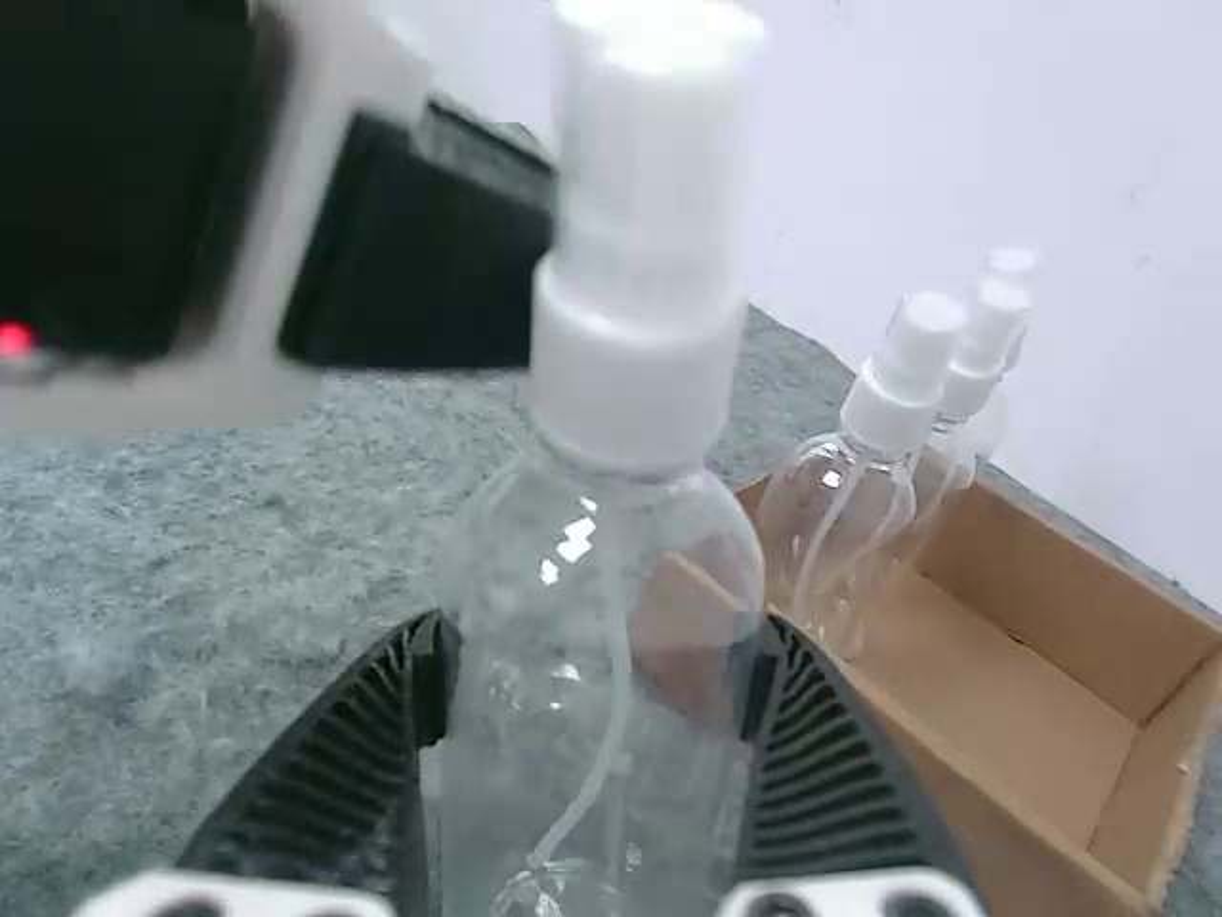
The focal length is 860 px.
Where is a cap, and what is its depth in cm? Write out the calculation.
Position in the image: (888, 411)
Edge pixels: (873, 354), (939, 387)
Apparent size = √((939 − 873)² + (387 − 354)²) = 74 px
Actual size ≈ 2.3 cm
Depth = focal length × actual size / apparent size = 860 × 2.3 / 74 = 26.7 cm
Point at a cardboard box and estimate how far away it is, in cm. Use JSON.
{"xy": [1037, 679], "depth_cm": 36.0}
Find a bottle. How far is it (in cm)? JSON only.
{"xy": [604, 602], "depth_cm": 10.5}
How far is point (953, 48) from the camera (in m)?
0.492
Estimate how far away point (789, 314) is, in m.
0.611
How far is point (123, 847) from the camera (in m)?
0.208
